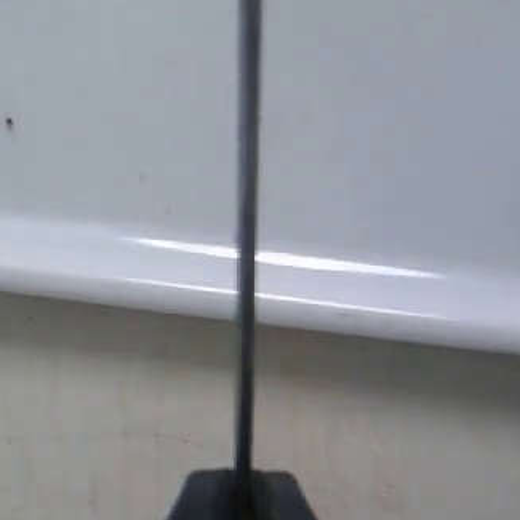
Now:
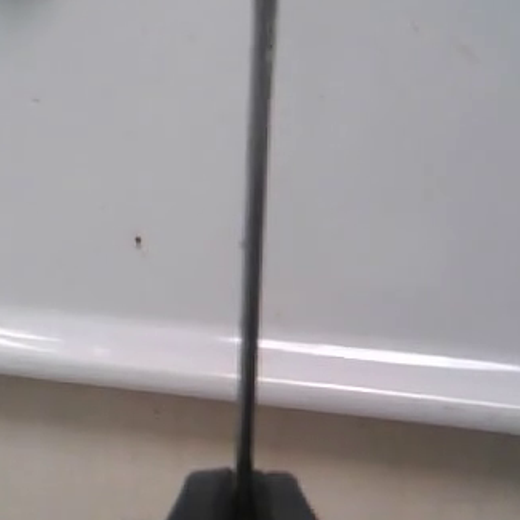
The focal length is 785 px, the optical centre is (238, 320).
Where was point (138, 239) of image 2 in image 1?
[9, 119]
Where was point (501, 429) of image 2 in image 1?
[399, 338]
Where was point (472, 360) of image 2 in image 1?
[373, 265]
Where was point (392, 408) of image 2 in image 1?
[288, 315]
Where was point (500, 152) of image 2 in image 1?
[411, 40]
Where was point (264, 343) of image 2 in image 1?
[151, 242]
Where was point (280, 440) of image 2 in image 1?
[165, 349]
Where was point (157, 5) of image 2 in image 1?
out of view
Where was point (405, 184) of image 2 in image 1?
[310, 71]
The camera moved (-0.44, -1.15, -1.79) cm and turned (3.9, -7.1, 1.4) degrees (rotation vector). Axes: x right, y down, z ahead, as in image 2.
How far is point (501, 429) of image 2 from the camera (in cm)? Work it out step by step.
Same point in image 1: (399, 338)
Lens distortion: small
Corrected for the turn = (399, 338) rotated by (-3.9, 7.1, -1.4) degrees = (505, 388)
Parallax in y = 388 - 429 = -41 px
Pixels from centre = 388 - 320 = 68 px
Depth = (focal length * move down - pixels from centre * move ahead) / parallax = (785 * (-1.15) - 68 * (-1.79)) / (-41) = (-902.75 - (-121.72)) / (-41) = -781.03 / (-41) = 19.0 cm
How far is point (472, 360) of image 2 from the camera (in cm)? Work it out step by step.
Same point in image 1: (373, 265)
Lens distortion: small
Corrected for the turn = (373, 265) rotated by (-3.9, 7.1, -1.4) degrees = (475, 313)
Parallax in y = 313 - 360 = -47 px
Pixels from centre = 313 - 320 = -7 px
Depth = (focal length * move down - pixels from centre * move ahead) / parallax = (785 * (-1.15) - (-7) * (-1.79)) / (-47) = (-902.75 - 12.53) / (-47) = -915.28 / (-47) = 19.5 cm
